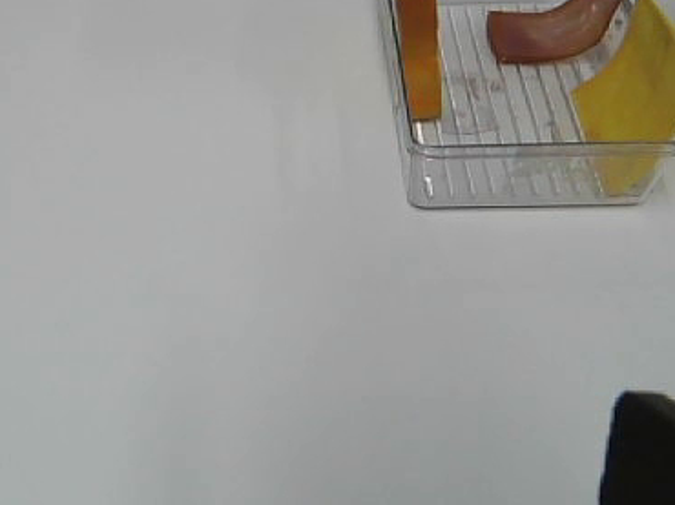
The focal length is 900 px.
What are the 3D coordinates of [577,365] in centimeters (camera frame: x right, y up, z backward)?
(10.7, -5.0, -42.2)

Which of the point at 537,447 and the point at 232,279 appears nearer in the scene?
the point at 537,447

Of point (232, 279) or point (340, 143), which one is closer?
point (232, 279)

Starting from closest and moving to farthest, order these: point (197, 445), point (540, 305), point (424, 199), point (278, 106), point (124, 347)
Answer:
point (197, 445), point (124, 347), point (540, 305), point (424, 199), point (278, 106)

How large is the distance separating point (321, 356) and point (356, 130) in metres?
0.153

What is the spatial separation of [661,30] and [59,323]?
1.068 ft

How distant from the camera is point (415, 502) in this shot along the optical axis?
0.374 m

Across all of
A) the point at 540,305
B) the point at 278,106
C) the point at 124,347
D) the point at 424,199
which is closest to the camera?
the point at 124,347

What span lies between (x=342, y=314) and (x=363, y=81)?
0.171m

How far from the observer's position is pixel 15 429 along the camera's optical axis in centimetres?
38.2

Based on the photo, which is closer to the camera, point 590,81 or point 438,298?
point 438,298

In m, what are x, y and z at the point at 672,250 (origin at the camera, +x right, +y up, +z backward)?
(0.164, 0.001, -0.469)

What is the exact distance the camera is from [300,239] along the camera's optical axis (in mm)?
459

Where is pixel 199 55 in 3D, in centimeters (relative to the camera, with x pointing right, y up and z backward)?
(-8.5, 12.2, -54.7)

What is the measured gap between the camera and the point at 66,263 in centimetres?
44.1

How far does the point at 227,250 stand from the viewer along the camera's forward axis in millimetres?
452

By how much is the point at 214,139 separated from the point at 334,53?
0.338 ft

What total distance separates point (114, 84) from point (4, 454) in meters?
0.241

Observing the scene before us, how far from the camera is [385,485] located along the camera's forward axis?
0.378 meters

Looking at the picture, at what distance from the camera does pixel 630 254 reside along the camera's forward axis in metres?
0.466

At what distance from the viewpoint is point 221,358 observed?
412mm

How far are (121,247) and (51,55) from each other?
165 millimetres

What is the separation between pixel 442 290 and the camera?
1.456 ft
